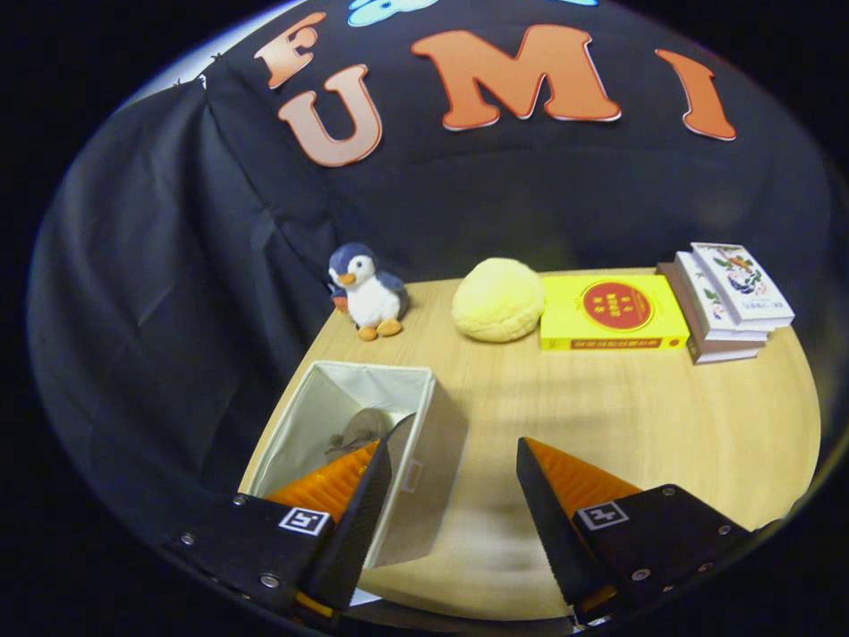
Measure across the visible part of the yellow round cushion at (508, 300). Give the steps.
Actual size ≈ 16.3 cm
Edge pixels: (452, 297), (544, 303)
Apparent size = sqrt((544 - 452)^2 + (303 - 297)^2) = 92 px
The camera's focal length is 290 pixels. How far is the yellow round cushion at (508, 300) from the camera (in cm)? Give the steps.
Depth = focal length * actual size / apparent size = 290 * 16.3 / 92 = 51.4 cm
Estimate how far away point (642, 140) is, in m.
0.376
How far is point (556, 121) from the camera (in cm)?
41.3
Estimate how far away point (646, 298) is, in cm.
47.6
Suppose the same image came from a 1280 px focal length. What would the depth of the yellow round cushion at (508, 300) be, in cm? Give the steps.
Depth = focal length * actual size / apparent size = 1280 * 16.3 / 92 = 226.8 cm
